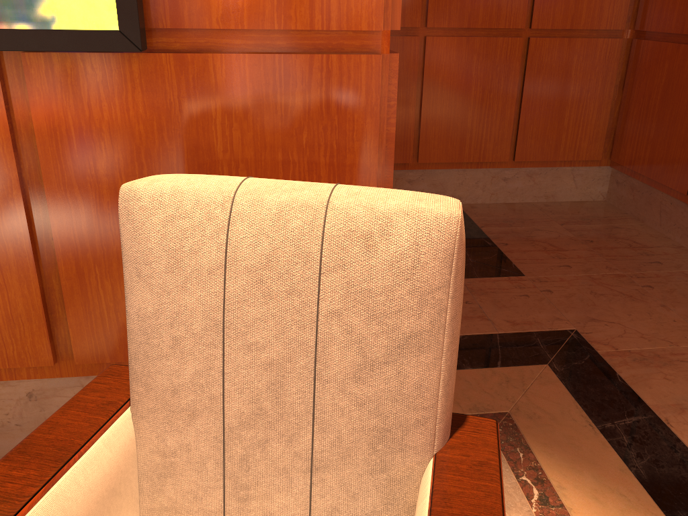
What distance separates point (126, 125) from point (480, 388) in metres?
1.42

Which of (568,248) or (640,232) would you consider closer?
(568,248)

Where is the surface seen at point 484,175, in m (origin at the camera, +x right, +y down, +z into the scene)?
(0.91, -0.38, 3.85)

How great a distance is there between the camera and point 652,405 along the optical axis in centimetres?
197

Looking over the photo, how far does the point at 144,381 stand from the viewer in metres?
0.98

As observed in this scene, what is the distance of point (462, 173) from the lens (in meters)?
3.83

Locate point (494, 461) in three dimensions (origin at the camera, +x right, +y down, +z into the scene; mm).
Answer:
(232, 350, 914)

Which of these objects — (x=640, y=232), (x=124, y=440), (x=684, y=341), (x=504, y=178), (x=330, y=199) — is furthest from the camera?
(x=504, y=178)

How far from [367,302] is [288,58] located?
26.0 inches

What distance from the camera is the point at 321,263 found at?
0.86m

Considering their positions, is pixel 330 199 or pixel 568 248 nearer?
pixel 330 199

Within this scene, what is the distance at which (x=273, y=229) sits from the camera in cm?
88

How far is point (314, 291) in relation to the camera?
87 centimetres

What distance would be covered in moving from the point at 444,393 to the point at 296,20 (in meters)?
0.82

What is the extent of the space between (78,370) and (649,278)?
2558mm

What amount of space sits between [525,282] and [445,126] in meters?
1.24

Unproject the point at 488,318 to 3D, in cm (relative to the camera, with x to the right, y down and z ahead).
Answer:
(60, 35, 249)

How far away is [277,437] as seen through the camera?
3.05 ft

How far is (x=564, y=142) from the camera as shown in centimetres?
378

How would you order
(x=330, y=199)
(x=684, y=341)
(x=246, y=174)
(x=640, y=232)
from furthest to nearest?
(x=640, y=232)
(x=684, y=341)
(x=246, y=174)
(x=330, y=199)

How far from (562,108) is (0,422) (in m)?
3.36

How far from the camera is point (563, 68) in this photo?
3609 mm

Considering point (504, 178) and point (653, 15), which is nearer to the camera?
point (653, 15)
